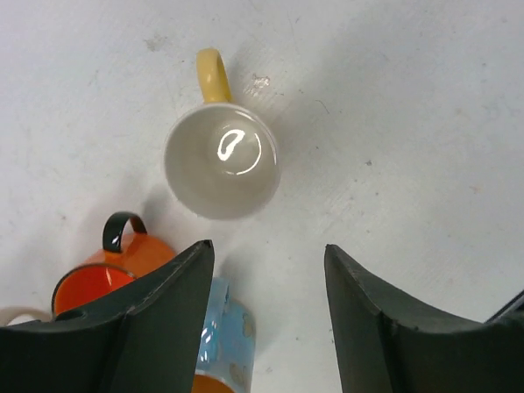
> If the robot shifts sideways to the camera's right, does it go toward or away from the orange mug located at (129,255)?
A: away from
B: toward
A
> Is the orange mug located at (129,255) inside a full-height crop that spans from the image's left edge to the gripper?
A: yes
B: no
A
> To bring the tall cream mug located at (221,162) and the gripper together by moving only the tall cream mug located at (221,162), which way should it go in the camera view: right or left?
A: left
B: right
B
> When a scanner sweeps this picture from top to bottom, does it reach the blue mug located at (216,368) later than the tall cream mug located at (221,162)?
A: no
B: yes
B
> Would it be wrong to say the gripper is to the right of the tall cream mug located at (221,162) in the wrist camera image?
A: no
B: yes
A
